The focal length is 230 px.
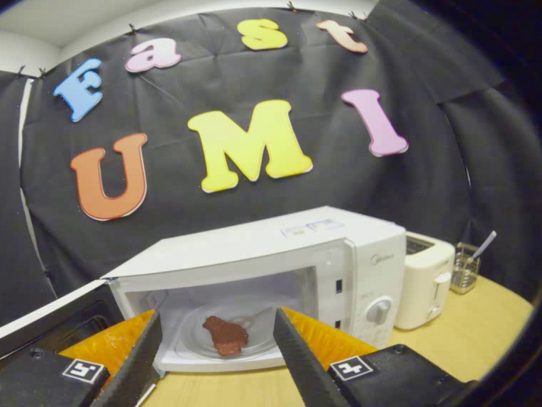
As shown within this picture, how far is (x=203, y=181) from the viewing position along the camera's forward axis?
67.6 cm

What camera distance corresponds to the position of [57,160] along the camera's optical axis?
0.54m

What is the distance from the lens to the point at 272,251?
275 mm

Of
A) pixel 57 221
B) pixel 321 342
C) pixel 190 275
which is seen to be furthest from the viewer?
pixel 57 221

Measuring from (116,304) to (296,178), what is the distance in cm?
61.8

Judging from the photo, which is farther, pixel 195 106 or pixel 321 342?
pixel 195 106

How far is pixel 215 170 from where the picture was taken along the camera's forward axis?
68.4 centimetres

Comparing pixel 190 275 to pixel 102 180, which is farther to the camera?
pixel 102 180

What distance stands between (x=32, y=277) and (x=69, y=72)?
1007mm

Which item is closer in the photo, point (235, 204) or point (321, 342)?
point (321, 342)

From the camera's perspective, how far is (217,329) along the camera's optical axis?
37.9cm

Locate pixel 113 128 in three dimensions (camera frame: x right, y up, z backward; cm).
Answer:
(-50.7, 31.1, -60.1)

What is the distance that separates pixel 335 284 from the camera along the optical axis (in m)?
0.28

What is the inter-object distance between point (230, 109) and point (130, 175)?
0.42 meters

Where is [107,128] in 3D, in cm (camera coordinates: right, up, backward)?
(-53.4, 31.9, -59.6)

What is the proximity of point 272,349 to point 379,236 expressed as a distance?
264mm

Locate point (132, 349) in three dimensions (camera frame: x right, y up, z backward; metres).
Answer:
(-0.064, -0.083, -0.075)

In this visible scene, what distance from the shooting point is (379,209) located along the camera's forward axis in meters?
0.74

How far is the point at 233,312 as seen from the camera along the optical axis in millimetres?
463

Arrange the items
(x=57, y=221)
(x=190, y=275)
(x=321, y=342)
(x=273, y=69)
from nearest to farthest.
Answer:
(x=321, y=342), (x=190, y=275), (x=57, y=221), (x=273, y=69)

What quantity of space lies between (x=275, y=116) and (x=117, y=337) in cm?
76.8

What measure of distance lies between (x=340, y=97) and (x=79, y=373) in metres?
0.94

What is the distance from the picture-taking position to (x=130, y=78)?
2.038ft
